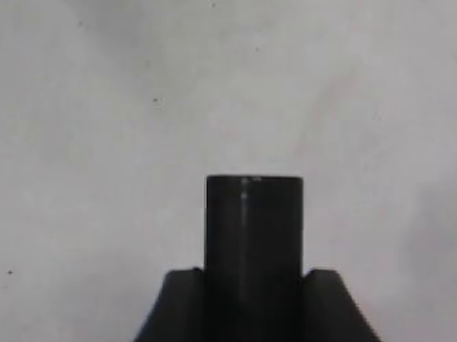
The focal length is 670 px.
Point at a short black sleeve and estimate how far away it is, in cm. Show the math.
Position in the image: (253, 225)
Edge pixels: (204, 278), (301, 278)
Apparent size = 301 − 204 = 97 px
Actual size ≈ 1.6 cm
Distance from the camera = focal length × actual size / apparent size = 670 × 1.6 / 97 = 11.1 cm
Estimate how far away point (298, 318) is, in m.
0.11
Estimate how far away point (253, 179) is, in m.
0.11
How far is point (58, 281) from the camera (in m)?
0.32
